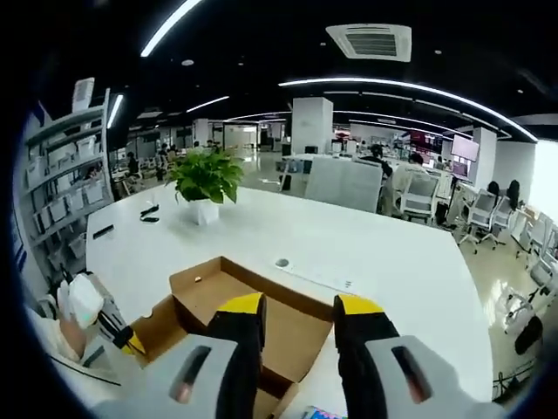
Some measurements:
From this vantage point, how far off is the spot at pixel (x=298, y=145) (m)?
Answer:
5.604 m
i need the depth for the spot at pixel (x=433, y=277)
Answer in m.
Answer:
0.461 m
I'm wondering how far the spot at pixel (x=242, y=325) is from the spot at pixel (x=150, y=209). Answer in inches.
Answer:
46.4 in
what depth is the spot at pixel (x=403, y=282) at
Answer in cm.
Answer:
46.3 cm
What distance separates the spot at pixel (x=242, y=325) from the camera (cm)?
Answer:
7.2 cm
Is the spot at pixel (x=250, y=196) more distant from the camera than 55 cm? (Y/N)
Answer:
Y
